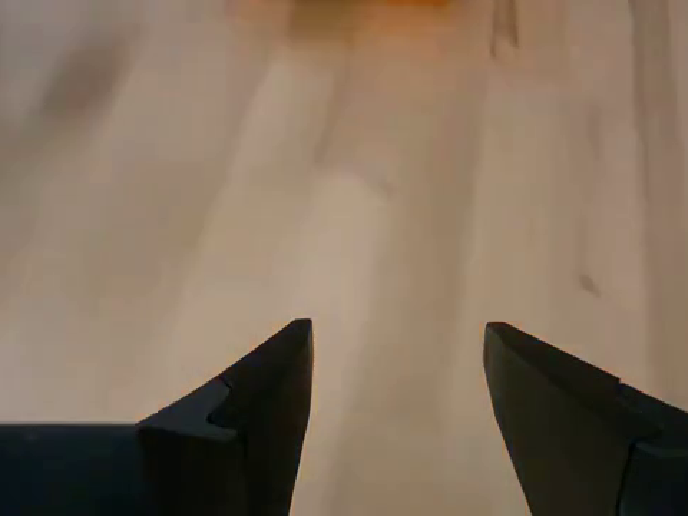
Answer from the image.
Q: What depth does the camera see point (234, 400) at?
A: Close to 0.067 meters.
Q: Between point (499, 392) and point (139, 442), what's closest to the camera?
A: I'd say point (139, 442).
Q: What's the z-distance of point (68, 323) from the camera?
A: I'd estimate 0.236 meters.
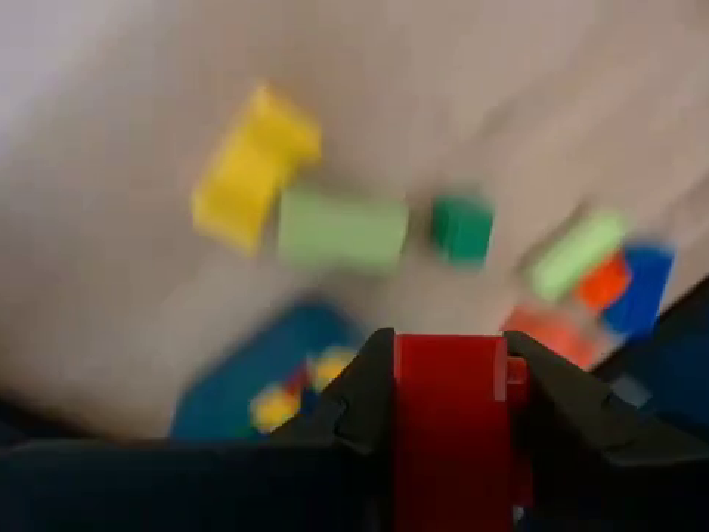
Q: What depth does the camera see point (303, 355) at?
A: Close to 0.245 meters.
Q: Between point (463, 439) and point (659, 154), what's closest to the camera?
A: I'd say point (463, 439).
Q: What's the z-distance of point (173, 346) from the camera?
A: I'd estimate 0.272 meters.
